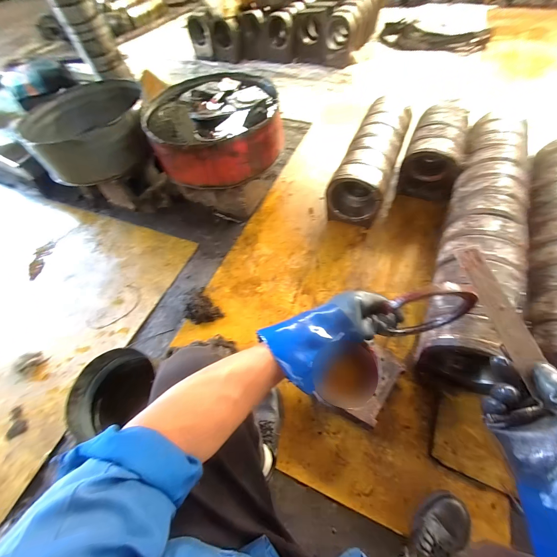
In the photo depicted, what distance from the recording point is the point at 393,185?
1229 millimetres

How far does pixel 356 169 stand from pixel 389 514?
3.331 ft

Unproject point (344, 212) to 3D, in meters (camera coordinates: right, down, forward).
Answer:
(0.265, -0.265, 1.087)

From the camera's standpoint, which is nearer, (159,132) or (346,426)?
(346,426)

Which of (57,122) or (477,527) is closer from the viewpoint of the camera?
(477,527)

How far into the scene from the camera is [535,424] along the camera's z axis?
29.8 cm

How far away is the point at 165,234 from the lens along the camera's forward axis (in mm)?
1204

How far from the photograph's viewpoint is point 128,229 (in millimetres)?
1216

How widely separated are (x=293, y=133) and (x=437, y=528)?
1.658 metres

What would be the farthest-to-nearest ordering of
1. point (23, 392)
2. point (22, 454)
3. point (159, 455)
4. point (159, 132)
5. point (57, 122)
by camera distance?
1. point (57, 122)
2. point (159, 132)
3. point (23, 392)
4. point (22, 454)
5. point (159, 455)

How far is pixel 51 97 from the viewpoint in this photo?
1.238m

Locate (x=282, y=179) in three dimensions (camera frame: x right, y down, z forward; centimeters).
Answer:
(2.1, -49.5, 134.2)

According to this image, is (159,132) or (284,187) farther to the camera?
(284,187)

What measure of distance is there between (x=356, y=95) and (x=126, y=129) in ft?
4.803

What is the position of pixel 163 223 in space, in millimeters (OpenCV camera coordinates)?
(-537, -255, 1255)

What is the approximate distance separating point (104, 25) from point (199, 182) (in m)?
1.058

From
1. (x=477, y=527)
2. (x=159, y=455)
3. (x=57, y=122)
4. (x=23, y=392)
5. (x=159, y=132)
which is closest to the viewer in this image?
(x=159, y=455)

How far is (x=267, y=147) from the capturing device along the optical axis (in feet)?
3.352

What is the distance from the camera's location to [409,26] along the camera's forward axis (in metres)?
2.022

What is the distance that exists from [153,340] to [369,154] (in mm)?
1063

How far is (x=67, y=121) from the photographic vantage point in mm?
1204

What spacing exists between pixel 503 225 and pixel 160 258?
1.215 metres

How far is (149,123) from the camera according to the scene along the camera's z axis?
1047 millimetres
